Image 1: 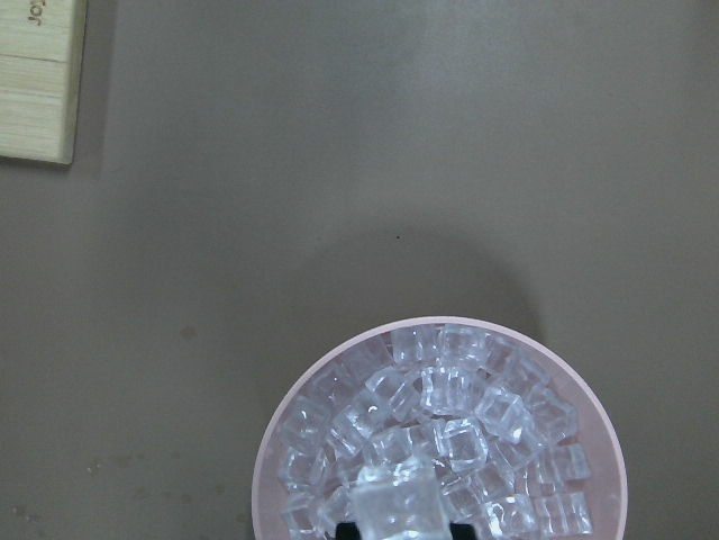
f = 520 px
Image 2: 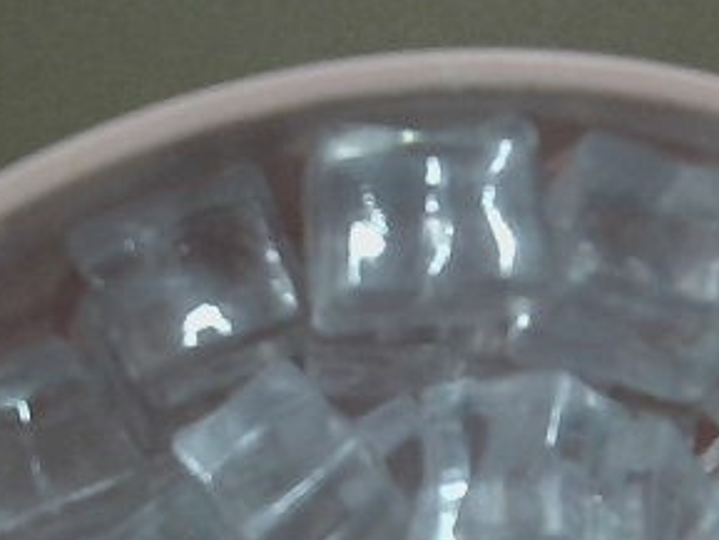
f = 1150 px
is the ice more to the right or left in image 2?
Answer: left
